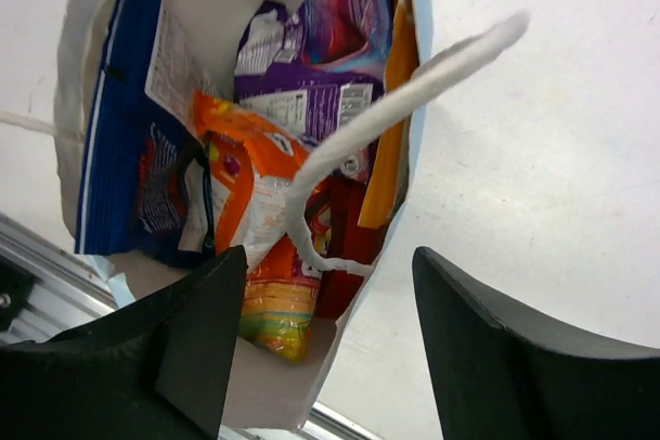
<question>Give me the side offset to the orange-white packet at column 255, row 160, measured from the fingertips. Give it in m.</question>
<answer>My estimate is 0.034 meters to the left.</answer>
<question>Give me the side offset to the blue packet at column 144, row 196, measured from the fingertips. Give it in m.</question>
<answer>My estimate is 0.090 meters to the left.</answer>
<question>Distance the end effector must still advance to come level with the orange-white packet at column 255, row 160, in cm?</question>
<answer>5.7 centimeters ahead.</answer>
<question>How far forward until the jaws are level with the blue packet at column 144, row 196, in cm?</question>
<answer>Roughly 5.3 centimeters ahead of the tips.</answer>
